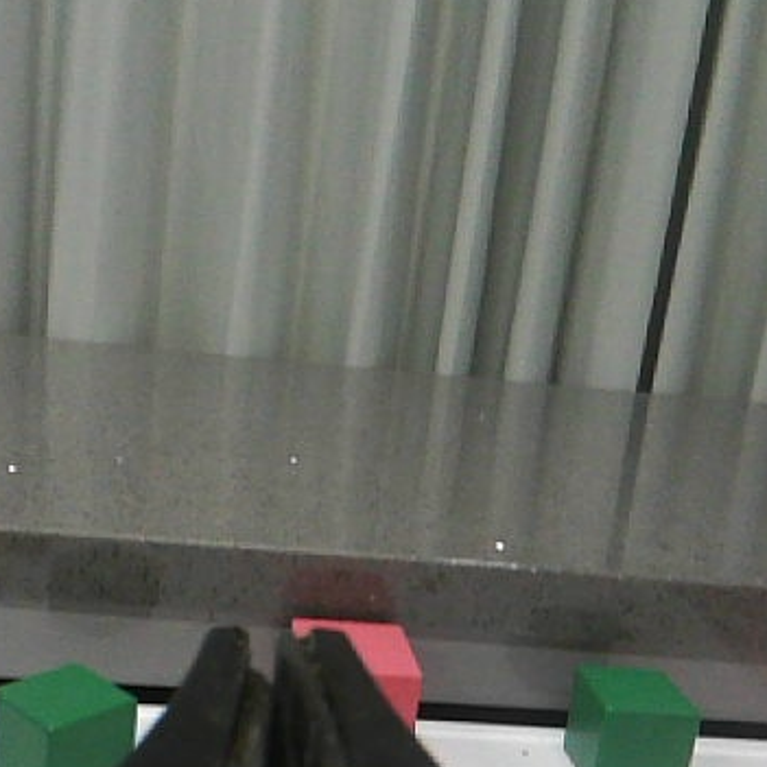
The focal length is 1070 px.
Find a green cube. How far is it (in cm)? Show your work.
Pixel: (632, 728)
Edge pixels: (567, 727), (696, 737)
Apparent span = sqrt((696 - 567)^2 + (737 - 727)^2) = 129 px
Physical span: about 6.5 cm
Depth = focal length * physical span / apparent span = 1070 * 6.5 / 129 = 53.9 cm
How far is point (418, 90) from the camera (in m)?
1.141
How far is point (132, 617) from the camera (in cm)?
58.6
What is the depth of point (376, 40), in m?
1.127
